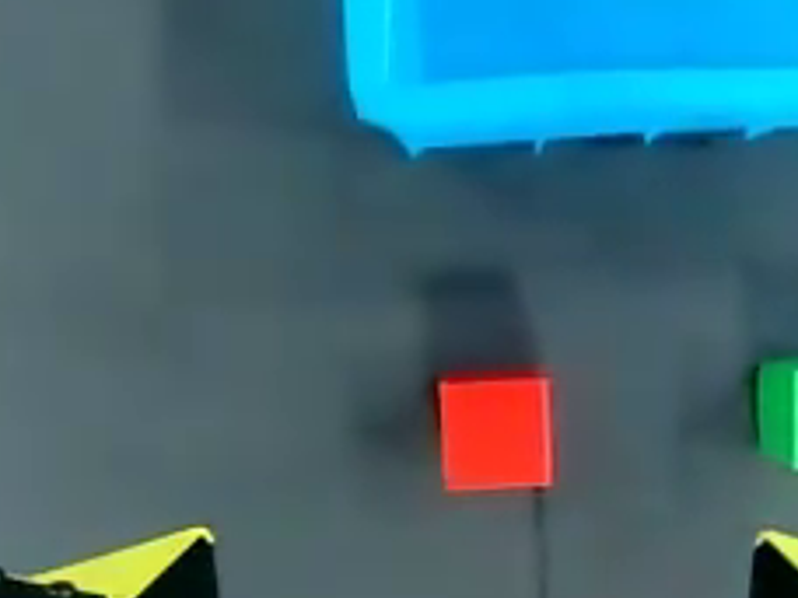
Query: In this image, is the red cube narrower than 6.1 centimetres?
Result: Yes
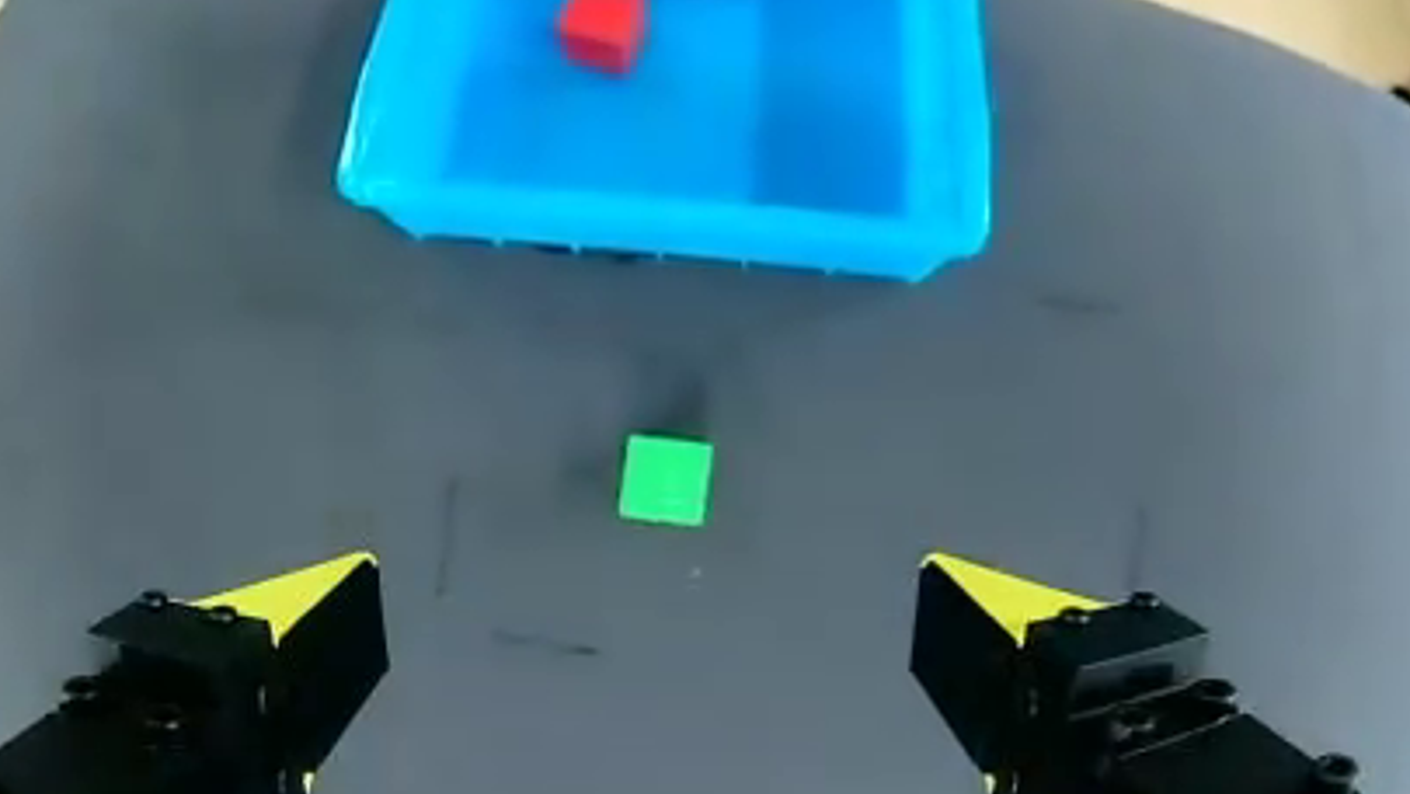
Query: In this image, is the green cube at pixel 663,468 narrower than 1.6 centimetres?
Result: No
